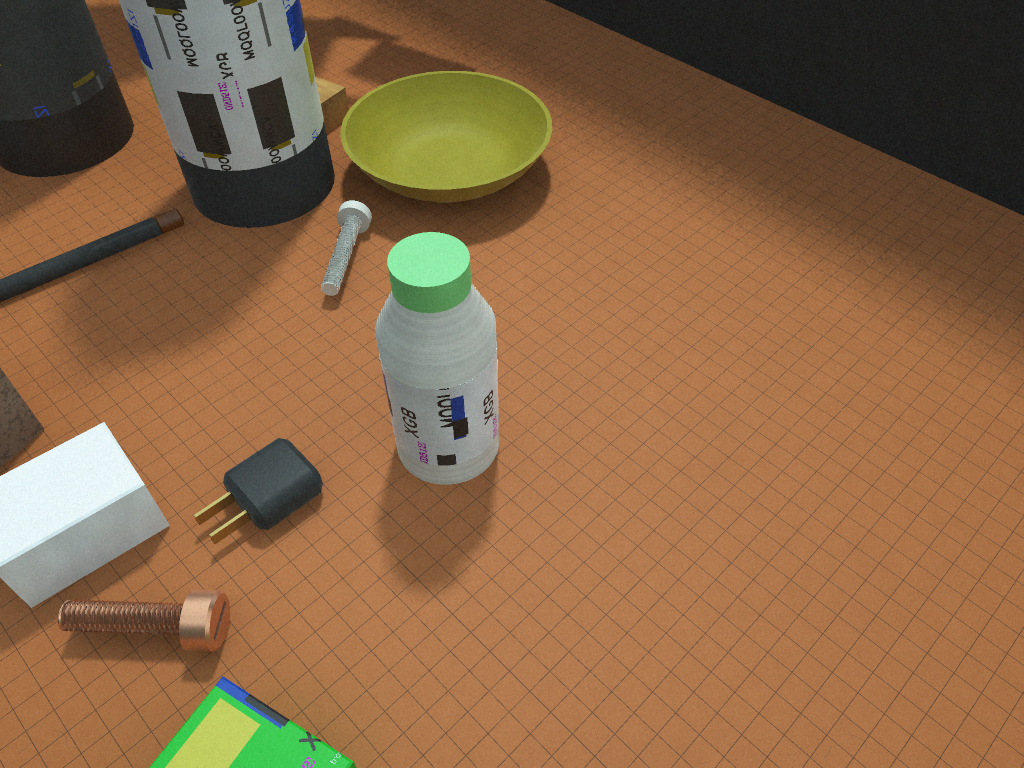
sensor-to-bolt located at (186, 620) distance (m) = 0.306
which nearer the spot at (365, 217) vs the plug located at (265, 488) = plug located at (265, 488)
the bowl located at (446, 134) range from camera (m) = 0.542
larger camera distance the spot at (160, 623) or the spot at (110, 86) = spot at (110, 86)
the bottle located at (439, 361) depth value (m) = 0.310
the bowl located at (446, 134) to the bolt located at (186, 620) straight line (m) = 0.354
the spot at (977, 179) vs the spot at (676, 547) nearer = spot at (676, 547)
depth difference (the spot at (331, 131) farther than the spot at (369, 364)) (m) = 0.135
